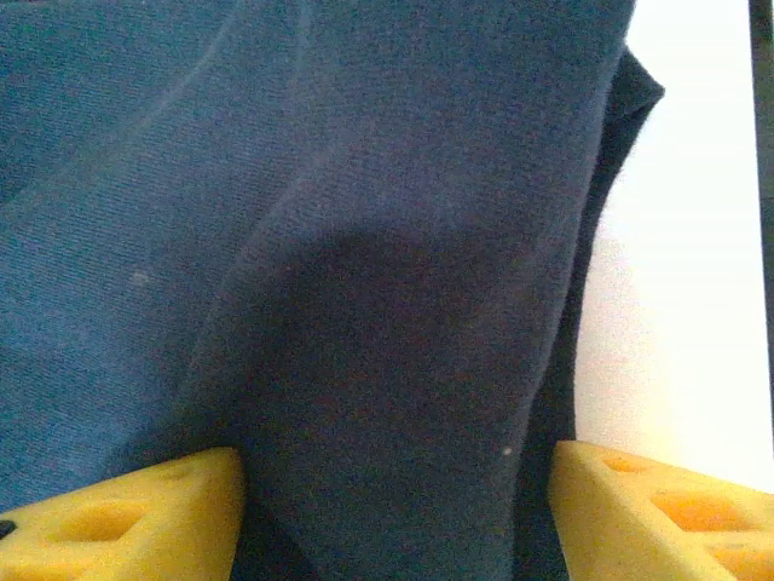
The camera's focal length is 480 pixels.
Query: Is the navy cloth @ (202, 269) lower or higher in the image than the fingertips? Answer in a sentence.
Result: The navy cloth @ (202, 269) is higher in the image.
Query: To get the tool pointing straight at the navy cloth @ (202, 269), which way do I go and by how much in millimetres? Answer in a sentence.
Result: That's 39 millimetres left and 34 millimetres up.
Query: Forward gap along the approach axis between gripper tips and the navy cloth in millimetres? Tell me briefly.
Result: Around 20 millimetres to go.
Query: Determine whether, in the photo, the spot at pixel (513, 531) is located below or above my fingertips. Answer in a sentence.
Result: The spot at pixel (513, 531) appears below the fingertips in the photo.
